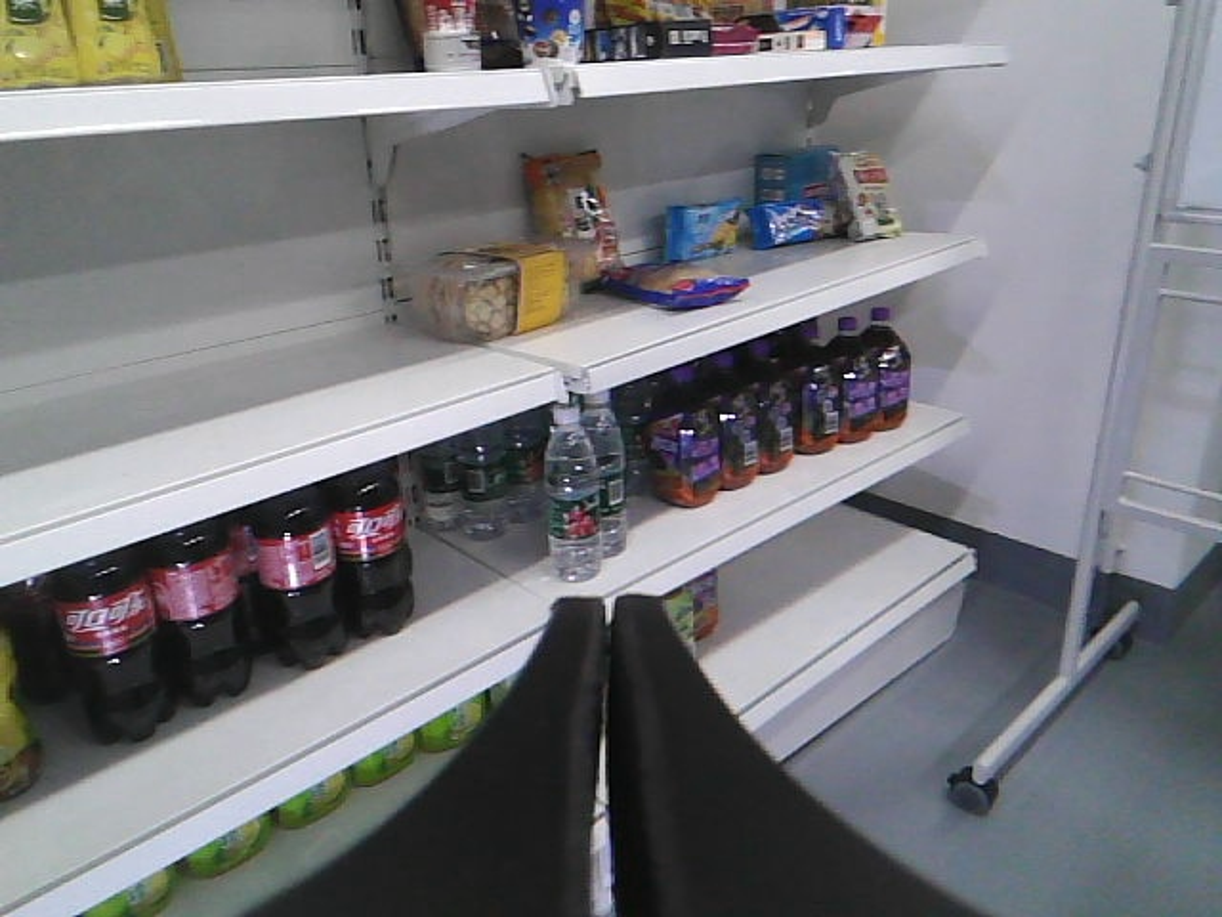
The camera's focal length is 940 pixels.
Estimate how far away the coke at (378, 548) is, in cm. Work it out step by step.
Real size: about 7.7 cm
Opposite edges: (337, 551), (408, 546)
Size in the image = sqrt((408 - 337)^2 + (551 - 546)^2) = 71 px
Distance = focal length * real size / size in the image = 940 * 7.7 / 71 = 101.9 cm
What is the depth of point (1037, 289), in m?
1.687
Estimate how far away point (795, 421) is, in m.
1.474
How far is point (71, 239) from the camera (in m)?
0.966
